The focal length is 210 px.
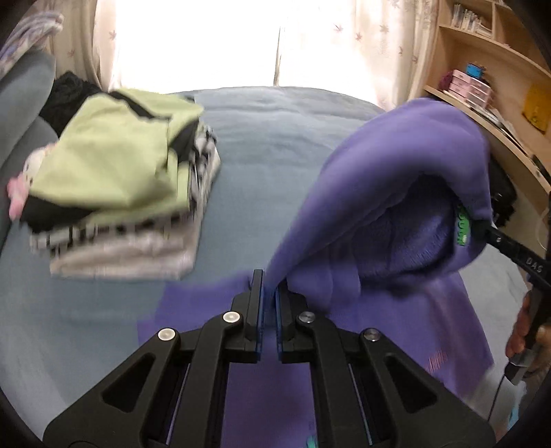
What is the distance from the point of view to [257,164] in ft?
1.63

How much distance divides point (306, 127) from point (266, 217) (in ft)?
1.42

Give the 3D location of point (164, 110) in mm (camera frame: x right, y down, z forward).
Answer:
(-185, -194, 306)

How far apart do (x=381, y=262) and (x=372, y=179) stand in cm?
8.8

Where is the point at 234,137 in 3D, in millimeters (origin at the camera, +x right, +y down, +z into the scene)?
(-102, -238, 570)

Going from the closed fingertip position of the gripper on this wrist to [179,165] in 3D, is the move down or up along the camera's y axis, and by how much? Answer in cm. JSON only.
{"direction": "up", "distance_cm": 10.2}

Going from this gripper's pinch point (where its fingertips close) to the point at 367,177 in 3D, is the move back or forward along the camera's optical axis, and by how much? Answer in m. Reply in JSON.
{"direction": "back", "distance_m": 0.058}

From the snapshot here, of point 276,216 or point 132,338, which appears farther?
point 276,216

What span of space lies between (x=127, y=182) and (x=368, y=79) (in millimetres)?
1663

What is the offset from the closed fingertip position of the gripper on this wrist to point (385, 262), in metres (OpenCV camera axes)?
(0.082, -0.006, 0.005)

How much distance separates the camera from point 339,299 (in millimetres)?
123

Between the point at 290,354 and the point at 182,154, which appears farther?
the point at 182,154

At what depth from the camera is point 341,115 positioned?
79.6cm

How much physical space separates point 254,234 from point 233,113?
0.54 meters

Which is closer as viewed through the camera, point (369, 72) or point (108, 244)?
point (108, 244)

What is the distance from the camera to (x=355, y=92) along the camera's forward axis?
1282 millimetres

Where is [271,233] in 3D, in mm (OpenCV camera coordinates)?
(1, 20, 371)

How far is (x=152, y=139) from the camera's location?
21.7 centimetres

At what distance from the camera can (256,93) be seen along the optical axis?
877mm

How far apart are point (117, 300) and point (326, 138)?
680 millimetres

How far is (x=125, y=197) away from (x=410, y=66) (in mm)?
1850

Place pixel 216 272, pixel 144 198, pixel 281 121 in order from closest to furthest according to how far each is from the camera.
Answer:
pixel 144 198, pixel 216 272, pixel 281 121

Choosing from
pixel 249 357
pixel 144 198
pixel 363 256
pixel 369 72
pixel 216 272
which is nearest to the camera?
pixel 249 357

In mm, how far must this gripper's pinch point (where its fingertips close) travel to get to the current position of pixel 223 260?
209

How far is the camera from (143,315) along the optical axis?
24.4 cm

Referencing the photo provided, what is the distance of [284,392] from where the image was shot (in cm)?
18.3

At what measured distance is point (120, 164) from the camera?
193 mm
